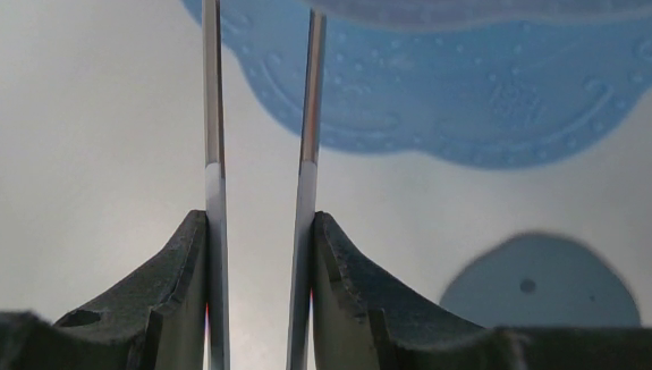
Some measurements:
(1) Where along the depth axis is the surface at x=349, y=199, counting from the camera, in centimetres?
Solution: 24.2
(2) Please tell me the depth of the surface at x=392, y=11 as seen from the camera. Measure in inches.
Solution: 4.7
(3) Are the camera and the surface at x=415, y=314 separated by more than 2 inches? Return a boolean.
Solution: true
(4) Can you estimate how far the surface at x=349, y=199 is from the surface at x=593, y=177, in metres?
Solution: 0.107
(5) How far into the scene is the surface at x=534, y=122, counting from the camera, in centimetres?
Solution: 21.8
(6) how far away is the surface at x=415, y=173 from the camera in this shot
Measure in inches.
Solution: 9.3
